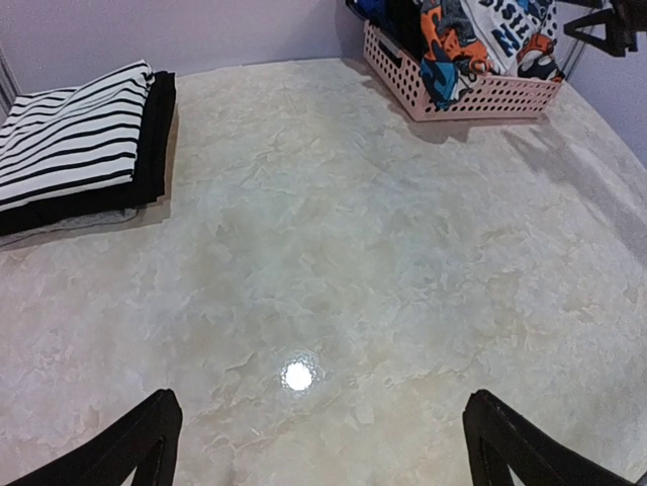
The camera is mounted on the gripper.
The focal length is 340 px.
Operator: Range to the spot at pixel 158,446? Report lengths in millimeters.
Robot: 79 millimeters from the camera.
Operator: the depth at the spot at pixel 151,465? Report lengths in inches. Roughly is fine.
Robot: It's 3 inches away.
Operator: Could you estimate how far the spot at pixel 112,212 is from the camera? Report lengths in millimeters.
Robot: The spot at pixel 112,212 sits about 308 millimeters away.
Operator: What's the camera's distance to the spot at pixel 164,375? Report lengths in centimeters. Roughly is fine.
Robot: About 24 centimeters.
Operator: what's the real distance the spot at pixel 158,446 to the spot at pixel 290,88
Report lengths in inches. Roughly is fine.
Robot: Roughly 18 inches in a straight line.
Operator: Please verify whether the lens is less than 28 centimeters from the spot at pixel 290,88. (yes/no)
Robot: no
